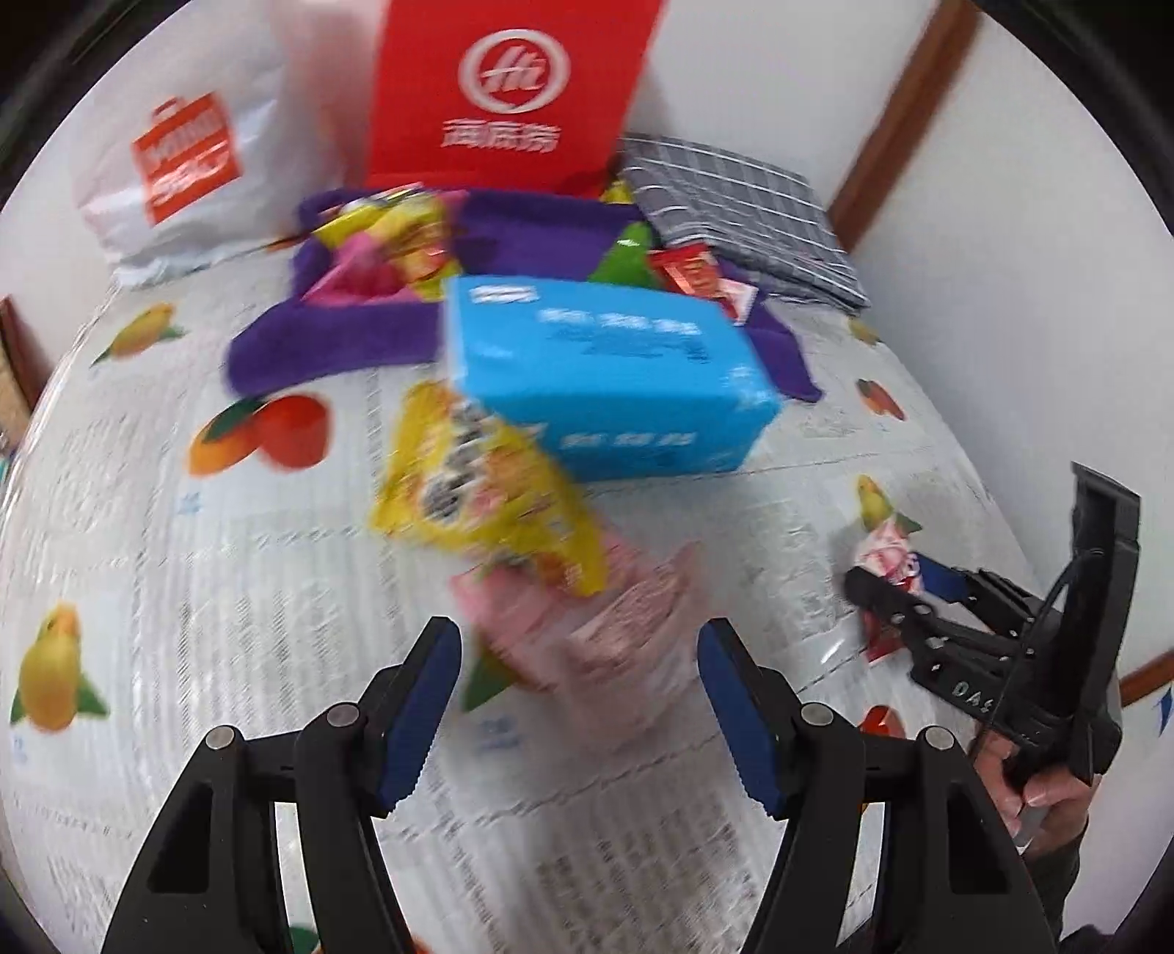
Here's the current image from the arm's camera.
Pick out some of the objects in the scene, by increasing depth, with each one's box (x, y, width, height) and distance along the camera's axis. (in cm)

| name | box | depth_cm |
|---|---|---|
| pink snack package | [555, 543, 154, 207] | 13.8 |
| pink plastic package | [451, 532, 257, 219] | 13.8 |
| yellow snack bag | [371, 382, 237, 215] | 14.2 |
| blue tissue pack | [445, 276, 337, 205] | 17.0 |
| purple cloth | [227, 189, 595, 212] | 18.5 |
| pink snack package | [304, 232, 115, 75] | 20.2 |
| yellow snack bag | [367, 192, 97, 110] | 20.6 |
| green snack package | [587, 222, 76, 69] | 26.9 |
| red snack package | [648, 243, 91, 79] | 29.0 |
| gray plaid cloth | [619, 134, 250, 179] | 43.6 |

